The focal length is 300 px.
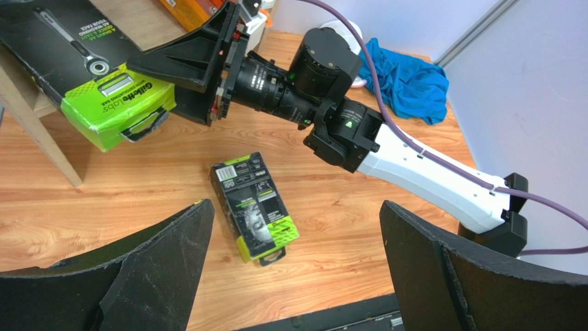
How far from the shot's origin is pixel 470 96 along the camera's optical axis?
0.952 meters

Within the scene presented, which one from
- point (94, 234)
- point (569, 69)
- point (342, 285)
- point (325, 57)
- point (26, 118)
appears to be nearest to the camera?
point (325, 57)

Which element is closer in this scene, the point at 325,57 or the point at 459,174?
the point at 325,57

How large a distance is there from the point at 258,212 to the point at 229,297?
15.3 cm

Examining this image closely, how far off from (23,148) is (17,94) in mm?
266

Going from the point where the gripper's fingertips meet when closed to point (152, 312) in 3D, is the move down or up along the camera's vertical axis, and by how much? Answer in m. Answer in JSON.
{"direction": "down", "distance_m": 0.024}

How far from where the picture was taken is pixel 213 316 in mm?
488

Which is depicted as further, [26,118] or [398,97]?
[398,97]

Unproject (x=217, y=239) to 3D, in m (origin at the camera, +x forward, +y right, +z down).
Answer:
(0.540, -0.145, 0.128)

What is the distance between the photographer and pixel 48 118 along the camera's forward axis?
51.8 centimetres

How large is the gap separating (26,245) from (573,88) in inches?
45.16

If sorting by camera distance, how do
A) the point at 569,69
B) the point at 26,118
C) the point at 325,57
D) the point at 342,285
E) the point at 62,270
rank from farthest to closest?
the point at 569,69 > the point at 342,285 > the point at 26,118 > the point at 325,57 > the point at 62,270

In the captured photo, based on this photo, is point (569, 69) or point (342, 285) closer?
point (342, 285)

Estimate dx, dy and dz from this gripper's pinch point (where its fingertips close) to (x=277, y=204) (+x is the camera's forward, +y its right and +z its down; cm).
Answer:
(40.3, -3.7, 4.8)

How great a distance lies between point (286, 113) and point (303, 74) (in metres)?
0.067

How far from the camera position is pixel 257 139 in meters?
0.656

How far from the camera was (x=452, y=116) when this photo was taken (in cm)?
95.1

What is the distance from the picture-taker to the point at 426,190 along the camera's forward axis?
367 mm

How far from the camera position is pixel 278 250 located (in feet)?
1.788

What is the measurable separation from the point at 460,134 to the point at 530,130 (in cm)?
17.6

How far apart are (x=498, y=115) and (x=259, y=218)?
0.783m

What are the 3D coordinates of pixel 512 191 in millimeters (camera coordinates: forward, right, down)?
(349, 254, 28)

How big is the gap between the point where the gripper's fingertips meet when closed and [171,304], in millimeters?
70

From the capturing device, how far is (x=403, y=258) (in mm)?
117

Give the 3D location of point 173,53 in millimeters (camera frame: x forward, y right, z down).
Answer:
(295, -124, -114)

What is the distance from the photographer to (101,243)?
472 mm

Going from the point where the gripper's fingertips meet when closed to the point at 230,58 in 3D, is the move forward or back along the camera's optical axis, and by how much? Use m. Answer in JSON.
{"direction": "forward", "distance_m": 0.166}
